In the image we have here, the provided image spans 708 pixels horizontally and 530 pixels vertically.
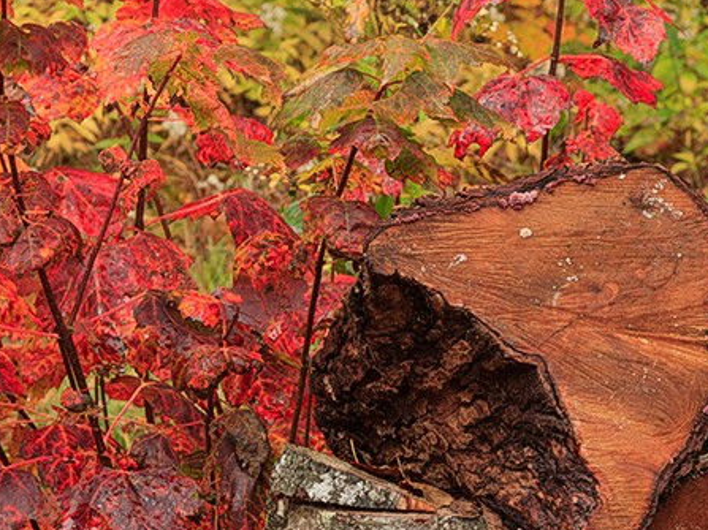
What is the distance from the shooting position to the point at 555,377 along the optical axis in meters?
2.82

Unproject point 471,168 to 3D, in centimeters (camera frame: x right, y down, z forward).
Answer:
(28, -23, 377)

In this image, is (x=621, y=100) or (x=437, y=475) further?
(x=621, y=100)

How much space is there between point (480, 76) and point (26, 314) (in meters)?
4.81

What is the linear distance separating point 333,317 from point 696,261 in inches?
26.8

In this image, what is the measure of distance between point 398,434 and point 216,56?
807 millimetres

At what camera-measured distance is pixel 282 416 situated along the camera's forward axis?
132 inches

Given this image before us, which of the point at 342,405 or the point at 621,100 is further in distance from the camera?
the point at 621,100

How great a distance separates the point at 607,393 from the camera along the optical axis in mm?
2851

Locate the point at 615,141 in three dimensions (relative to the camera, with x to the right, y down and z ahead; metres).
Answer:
(1.31, -0.62, 8.03)

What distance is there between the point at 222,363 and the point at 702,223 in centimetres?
92

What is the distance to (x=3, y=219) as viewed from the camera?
279 centimetres

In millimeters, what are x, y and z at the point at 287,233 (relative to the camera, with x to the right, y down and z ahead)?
(-127, -61, 3084)

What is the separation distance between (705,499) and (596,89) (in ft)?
15.1

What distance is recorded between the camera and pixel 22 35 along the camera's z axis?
2824 mm

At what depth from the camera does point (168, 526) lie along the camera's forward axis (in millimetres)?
2702

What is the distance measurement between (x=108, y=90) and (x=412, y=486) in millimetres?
967

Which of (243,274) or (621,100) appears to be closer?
(243,274)

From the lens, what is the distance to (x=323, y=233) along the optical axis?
292 centimetres

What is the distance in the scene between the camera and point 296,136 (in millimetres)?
3159

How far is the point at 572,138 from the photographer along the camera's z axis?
11.0 ft
